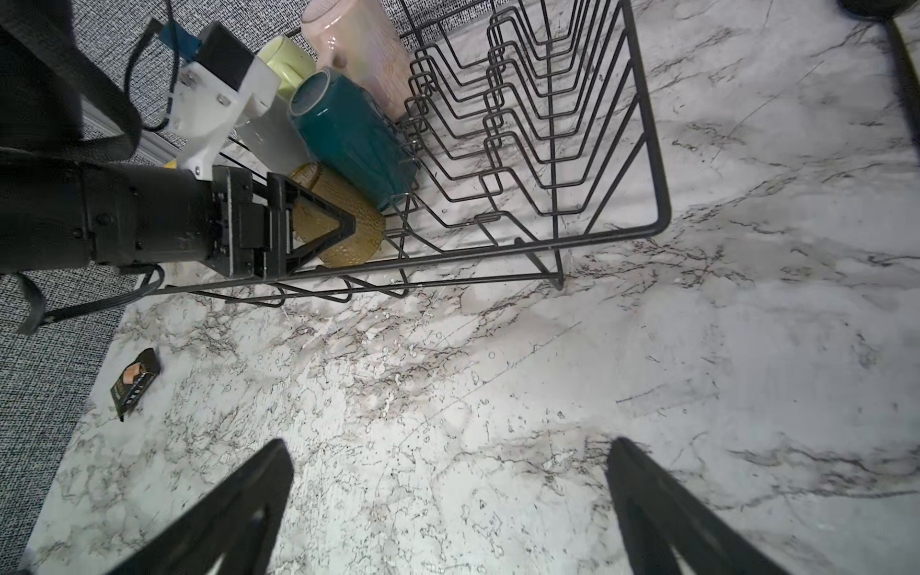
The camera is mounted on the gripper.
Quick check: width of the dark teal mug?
Approx. 3 inches
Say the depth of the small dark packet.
Approx. 19 inches
